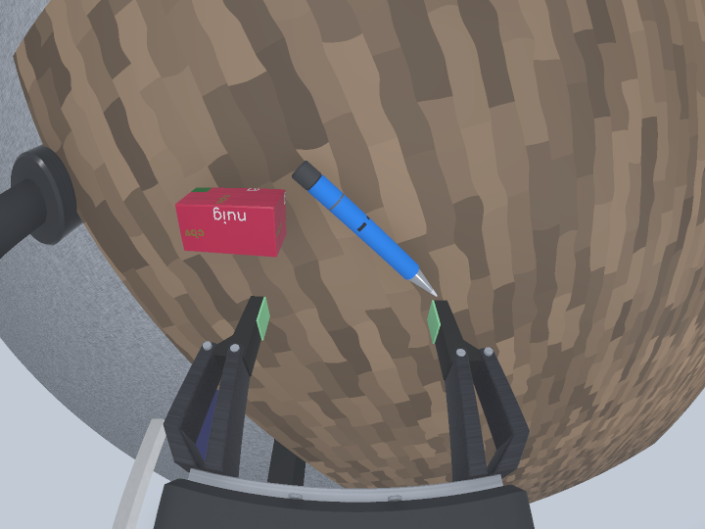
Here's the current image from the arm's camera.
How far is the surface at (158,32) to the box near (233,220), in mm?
133
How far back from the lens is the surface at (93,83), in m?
0.131
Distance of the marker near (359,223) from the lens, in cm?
17.9
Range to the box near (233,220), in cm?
15.9
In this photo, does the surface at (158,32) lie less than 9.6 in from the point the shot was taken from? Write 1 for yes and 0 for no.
1
